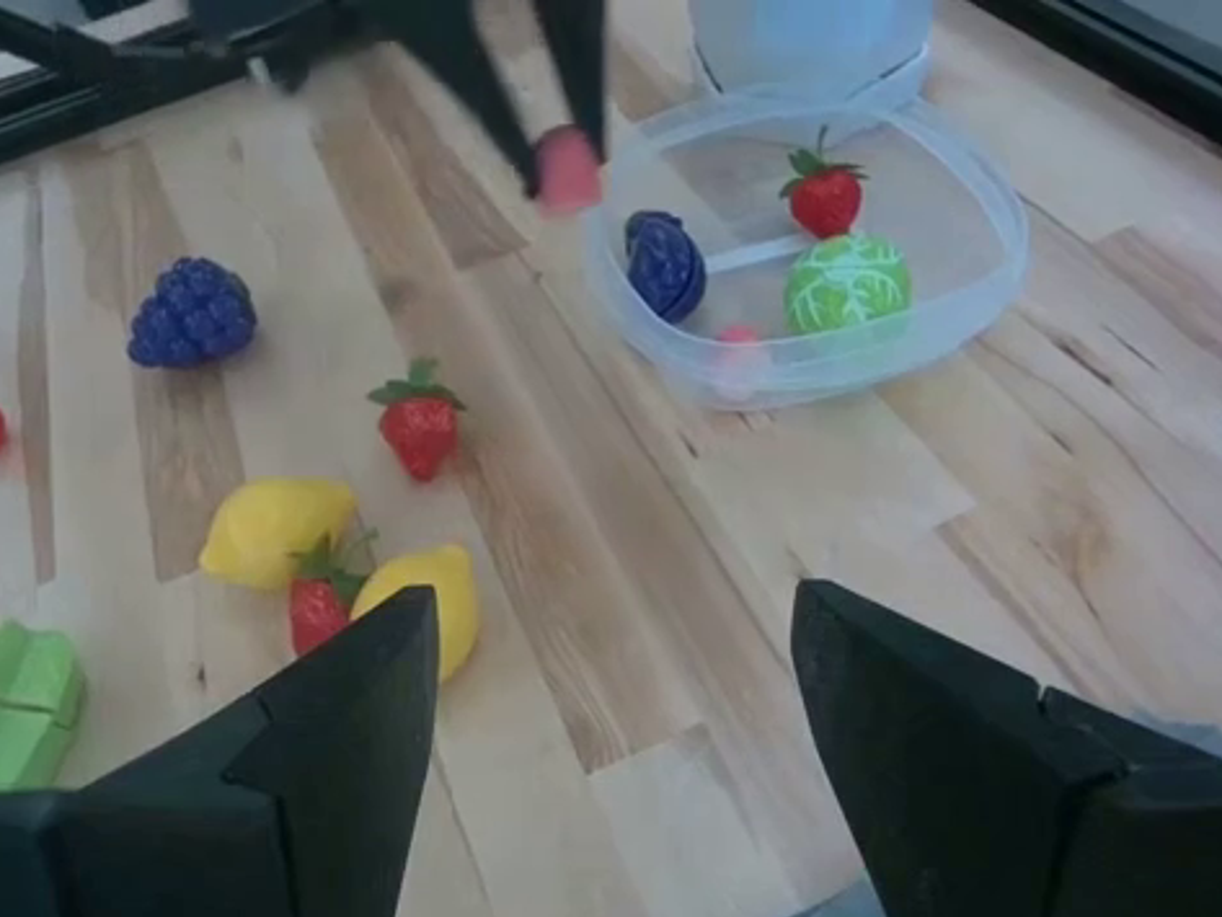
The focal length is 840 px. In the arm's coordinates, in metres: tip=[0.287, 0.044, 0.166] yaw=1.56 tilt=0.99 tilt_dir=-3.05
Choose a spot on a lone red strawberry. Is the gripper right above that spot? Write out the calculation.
Lone red strawberry: pixel (417, 424)
Spot straight below the gripper: (658, 878)
Offset right in the picture: about -0.085 m
Offset up in the picture: about 0.169 m
Picture right, in the arm's axes = (cos(yaw), sin(yaw)) = (cos(1.56), sin(1.56)) = (0.011, 1.000)
Picture up, in the arm's axes = (-sin(yaw), cos(yaw)) = (-1.000, 0.011)
Move = offset right * picture right + offset up * picture up = -0.085 * (0.011, 1.000) + 0.169 * (-1.000, 0.011) = (-0.170, -0.083) m
New position = tip + move = (0.287, 0.044) + (-0.170, -0.083) = (0.117, -0.039) m
Distance to move = sqrt((-0.170)^2 + (-0.083)^2) = 0.189 m
Lined up (within 0.02 m)? 0.189 >= 0.02, so no
